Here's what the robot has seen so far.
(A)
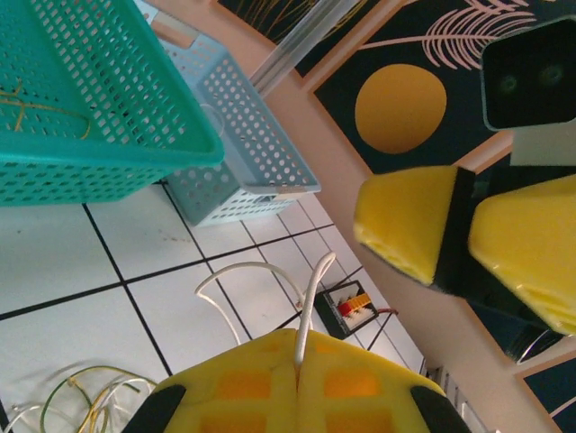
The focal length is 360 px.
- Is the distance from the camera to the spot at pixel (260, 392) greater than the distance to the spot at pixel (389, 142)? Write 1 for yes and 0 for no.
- 0
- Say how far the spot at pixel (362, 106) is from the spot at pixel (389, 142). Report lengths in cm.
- 9.7 centimetres
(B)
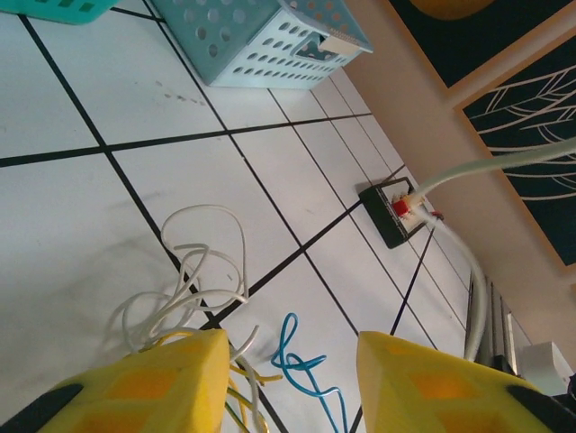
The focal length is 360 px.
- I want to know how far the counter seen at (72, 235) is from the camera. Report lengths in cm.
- 14.3 centimetres
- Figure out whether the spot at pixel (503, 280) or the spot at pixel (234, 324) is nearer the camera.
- The spot at pixel (234, 324)
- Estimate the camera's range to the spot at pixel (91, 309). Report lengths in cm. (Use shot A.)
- 25.1 centimetres
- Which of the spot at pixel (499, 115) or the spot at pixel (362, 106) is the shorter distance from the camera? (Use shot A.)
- The spot at pixel (499, 115)
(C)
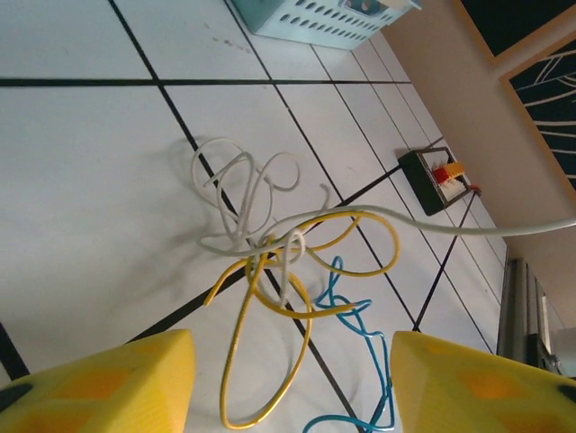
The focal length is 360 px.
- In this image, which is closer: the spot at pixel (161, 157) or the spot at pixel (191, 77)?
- The spot at pixel (161, 157)
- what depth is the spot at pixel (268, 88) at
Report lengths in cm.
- 24.5 centimetres
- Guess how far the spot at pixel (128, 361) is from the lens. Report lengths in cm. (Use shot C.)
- 7.4 centimetres
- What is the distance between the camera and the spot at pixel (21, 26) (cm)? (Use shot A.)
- 35.7 centimetres
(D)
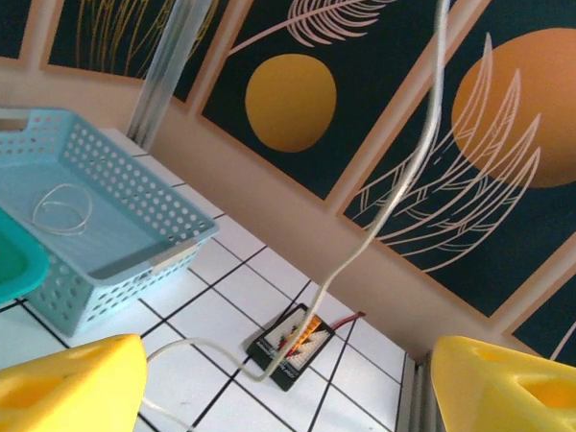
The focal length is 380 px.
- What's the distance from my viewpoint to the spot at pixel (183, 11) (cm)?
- 70.0 centimetres
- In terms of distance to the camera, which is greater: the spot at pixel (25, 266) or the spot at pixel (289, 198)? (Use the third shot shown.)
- The spot at pixel (289, 198)
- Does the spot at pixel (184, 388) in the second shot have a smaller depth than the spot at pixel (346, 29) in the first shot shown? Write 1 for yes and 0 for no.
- 1
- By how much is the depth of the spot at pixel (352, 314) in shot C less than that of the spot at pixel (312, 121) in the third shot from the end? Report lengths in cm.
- 19.0 centimetres
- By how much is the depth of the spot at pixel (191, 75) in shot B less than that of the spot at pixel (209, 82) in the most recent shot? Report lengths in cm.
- 48.8 centimetres
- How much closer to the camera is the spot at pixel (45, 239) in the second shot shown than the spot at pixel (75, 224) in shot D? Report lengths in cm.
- 33.6 centimetres
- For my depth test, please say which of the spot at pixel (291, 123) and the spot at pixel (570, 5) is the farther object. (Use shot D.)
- The spot at pixel (291, 123)
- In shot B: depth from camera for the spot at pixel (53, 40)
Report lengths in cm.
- 18.2 centimetres
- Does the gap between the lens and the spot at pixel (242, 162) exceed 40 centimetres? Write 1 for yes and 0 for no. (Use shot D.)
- 1
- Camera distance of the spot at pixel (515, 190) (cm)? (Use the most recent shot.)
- 59.9 centimetres
